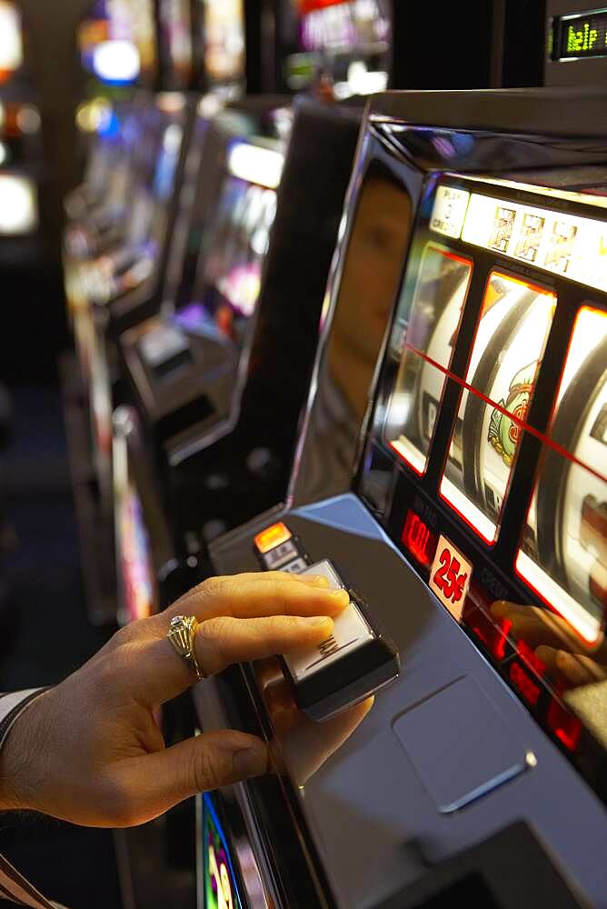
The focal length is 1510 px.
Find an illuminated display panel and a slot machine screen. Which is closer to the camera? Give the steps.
Illuminated display panel: at (495, 399), depth ~ 108.6 cm
Slot machine screen: at (236, 244), depth ~ 210.6 cm
Depths: 108.6 < 210.6
Closer: illuminated display panel
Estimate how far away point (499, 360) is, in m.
1.088
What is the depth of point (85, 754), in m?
1.046
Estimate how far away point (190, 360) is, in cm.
196.3
